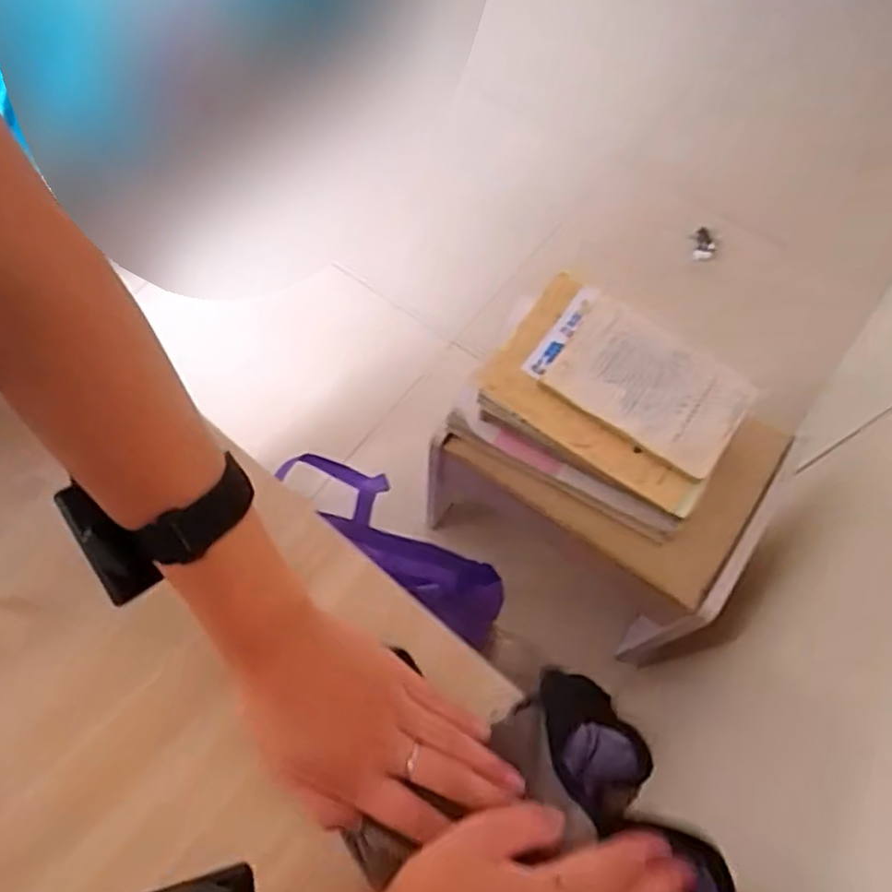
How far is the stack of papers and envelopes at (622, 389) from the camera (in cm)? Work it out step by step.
Opposite edges: (501, 345), (715, 468)
Actual span ≈ 29.6 cm
Span in the image = √((715 − 501)² + (468 − 345)²) = 247 px
Focal length ≈ 710 px
Distance = focal length × actual span / span in the image = 710 × 29.6 / 247 = 85.1 cm
